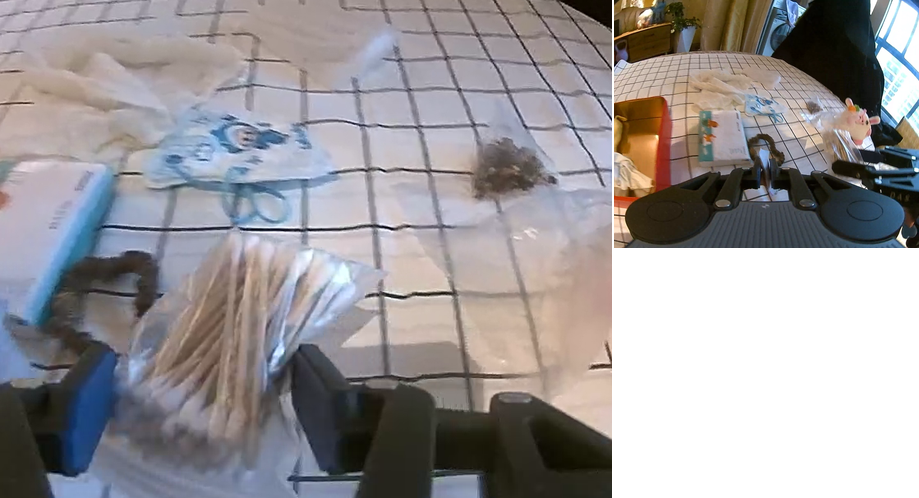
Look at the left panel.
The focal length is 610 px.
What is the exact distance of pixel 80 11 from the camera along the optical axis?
1.754ft

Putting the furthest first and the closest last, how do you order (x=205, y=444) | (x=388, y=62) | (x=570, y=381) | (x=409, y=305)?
(x=388, y=62) → (x=409, y=305) → (x=570, y=381) → (x=205, y=444)

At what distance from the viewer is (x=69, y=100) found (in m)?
0.383

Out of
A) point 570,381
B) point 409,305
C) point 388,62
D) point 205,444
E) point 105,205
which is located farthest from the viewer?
point 388,62

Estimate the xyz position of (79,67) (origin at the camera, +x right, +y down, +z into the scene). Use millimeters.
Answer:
(-168, -137, 426)

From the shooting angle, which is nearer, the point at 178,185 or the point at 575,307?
the point at 575,307

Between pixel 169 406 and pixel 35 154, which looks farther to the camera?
pixel 35 154

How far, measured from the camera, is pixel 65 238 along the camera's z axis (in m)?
0.292

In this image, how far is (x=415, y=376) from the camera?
260mm

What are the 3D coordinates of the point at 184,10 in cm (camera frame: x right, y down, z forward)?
(-10.7, -21.7, 52.1)

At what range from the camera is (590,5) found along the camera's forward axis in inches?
21.42

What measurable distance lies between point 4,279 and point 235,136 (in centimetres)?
16.7

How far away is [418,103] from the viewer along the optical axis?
404 mm

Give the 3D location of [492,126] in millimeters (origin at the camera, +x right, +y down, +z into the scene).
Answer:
(124, -78, 386)

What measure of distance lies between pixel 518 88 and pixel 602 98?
0.227 feet

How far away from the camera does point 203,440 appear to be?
12.8 centimetres

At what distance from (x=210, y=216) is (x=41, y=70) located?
0.659 ft

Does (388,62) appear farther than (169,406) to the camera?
Yes

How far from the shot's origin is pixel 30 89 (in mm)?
434

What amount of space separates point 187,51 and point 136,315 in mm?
239

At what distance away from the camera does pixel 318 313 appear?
0.146 m

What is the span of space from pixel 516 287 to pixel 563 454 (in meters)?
0.223

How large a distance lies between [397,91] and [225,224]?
0.172 meters
